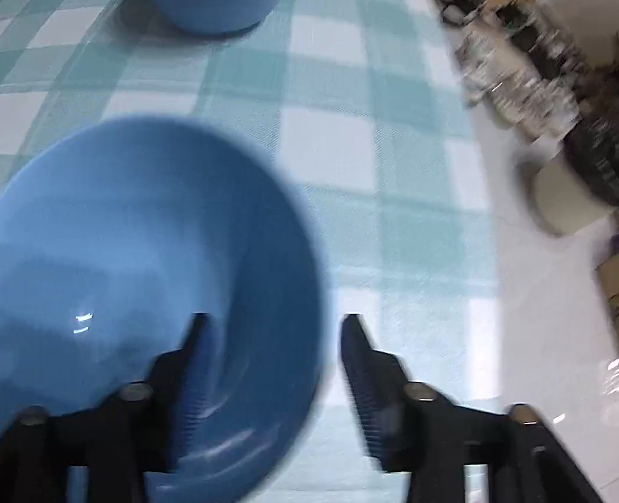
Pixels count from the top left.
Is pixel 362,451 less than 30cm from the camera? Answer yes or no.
Yes.
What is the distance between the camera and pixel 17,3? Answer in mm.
Approximately 286mm.
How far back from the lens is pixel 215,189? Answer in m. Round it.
Approximately 0.17m.
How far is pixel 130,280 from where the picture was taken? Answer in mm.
Approximately 192mm.
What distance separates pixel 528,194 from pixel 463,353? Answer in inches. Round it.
Approximately 35in.
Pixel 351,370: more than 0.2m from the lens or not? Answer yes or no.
No.
